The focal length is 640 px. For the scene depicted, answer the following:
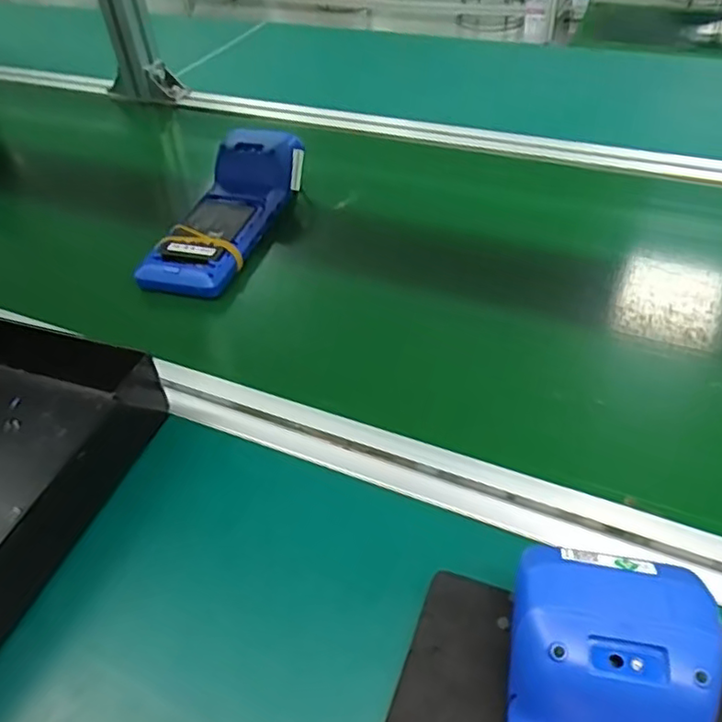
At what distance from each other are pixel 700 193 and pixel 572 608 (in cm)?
65.7

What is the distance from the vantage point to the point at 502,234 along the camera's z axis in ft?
2.557

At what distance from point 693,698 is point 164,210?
95.0cm

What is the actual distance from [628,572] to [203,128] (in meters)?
0.905

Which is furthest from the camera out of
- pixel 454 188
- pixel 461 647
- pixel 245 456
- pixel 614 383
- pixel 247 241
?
pixel 614 383

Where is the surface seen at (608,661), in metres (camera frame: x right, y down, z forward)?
(0.097, 0.118, 0.254)

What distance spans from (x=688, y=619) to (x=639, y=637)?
0.90 inches

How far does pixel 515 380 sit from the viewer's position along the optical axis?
0.853m

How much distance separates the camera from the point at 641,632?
0.258 meters

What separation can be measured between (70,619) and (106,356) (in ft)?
0.866

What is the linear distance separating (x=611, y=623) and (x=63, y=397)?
366 mm

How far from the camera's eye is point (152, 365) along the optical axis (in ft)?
1.346

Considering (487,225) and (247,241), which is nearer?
(247,241)

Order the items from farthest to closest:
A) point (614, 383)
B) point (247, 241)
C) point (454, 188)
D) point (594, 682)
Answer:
point (614, 383), point (454, 188), point (247, 241), point (594, 682)

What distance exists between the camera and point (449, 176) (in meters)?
0.728

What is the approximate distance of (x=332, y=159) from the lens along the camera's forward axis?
672 mm

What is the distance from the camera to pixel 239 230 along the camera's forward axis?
587 mm

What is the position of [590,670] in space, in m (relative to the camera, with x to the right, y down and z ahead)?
(0.089, 0.120, 0.251)

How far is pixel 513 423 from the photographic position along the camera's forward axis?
0.871m

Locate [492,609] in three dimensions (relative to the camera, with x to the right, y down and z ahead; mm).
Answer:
(66, 125, 324)

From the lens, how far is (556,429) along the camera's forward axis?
873 millimetres

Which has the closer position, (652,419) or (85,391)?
(85,391)

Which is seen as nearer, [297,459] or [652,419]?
[297,459]
